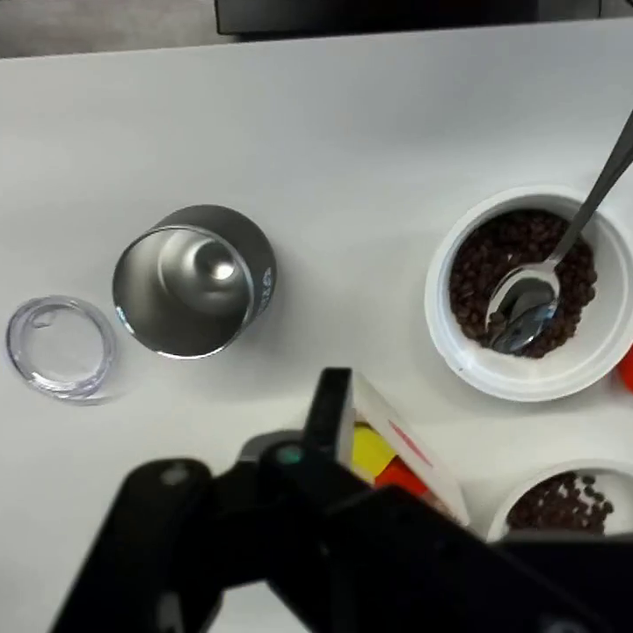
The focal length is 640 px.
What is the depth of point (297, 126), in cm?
45.4
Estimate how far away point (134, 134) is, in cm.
45.1
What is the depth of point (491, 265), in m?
0.473
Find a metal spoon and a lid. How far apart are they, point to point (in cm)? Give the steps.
Metal spoon: pixel (515, 295), depth ≈ 46.9 cm
Lid: pixel (58, 332), depth ≈ 48.5 cm
Difference in the image plane ≈ 34.2 cm
Depth difference = 48.5 − 46.9 = 1.6 cm
Straight-line distance = √(difference in the image plane² + depth difference²) = √(34.2² + 1.6²) = 34.2 cm
